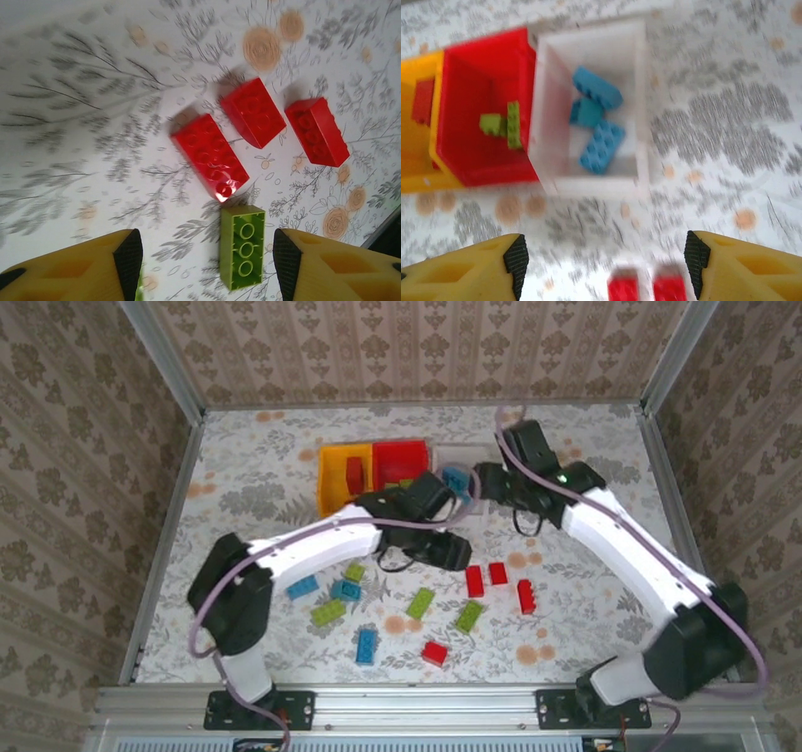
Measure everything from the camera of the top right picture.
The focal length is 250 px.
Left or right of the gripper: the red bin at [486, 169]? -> Left
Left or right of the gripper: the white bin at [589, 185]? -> Left
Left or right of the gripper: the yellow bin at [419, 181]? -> Left
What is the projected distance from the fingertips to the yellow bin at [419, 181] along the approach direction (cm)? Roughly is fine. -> 21 cm
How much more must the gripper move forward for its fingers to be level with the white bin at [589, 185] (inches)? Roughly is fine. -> 6 in
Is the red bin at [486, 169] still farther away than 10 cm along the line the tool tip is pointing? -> Yes
